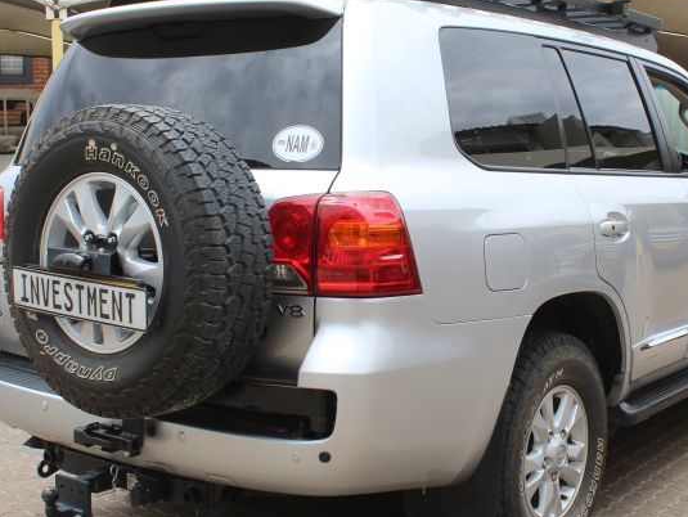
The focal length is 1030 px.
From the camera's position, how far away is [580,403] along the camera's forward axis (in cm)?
364

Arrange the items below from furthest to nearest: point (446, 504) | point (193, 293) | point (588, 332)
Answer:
point (588, 332) > point (446, 504) > point (193, 293)

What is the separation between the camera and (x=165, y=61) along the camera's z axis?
3385 millimetres

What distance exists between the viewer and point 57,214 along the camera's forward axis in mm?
3028

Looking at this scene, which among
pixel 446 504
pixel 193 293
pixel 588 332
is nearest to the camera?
pixel 193 293

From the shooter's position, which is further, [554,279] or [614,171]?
[614,171]

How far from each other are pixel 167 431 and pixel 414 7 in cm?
151

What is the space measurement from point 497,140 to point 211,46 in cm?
98

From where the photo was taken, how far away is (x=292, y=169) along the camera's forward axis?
2.97 meters

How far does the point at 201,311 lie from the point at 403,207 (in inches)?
24.9

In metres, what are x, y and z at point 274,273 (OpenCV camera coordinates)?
(-0.19, 0.04, 2.88)

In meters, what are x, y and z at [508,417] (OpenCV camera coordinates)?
(0.52, 0.50, 3.23)

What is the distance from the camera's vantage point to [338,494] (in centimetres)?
290

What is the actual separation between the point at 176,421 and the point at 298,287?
1.80ft

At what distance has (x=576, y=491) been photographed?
3630mm

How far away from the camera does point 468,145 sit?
3.25m

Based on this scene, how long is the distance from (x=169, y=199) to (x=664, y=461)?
3.07 meters

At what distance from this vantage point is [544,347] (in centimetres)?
339

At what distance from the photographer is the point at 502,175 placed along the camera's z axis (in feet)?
10.8

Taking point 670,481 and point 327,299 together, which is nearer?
point 327,299

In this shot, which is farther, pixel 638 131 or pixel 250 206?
pixel 638 131

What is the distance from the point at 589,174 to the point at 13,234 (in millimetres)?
2019

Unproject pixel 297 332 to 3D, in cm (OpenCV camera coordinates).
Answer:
(-13, 21, 288)
